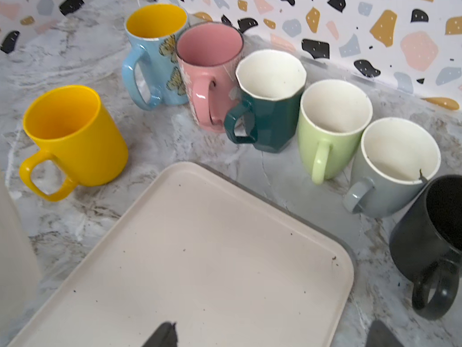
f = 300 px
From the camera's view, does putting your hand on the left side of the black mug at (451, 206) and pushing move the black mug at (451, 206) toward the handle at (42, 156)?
no
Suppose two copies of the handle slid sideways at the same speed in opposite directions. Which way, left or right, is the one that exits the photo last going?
right
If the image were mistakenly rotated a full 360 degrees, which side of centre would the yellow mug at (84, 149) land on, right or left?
left
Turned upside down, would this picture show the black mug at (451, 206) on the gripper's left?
yes
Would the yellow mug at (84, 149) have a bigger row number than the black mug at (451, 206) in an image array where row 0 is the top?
no
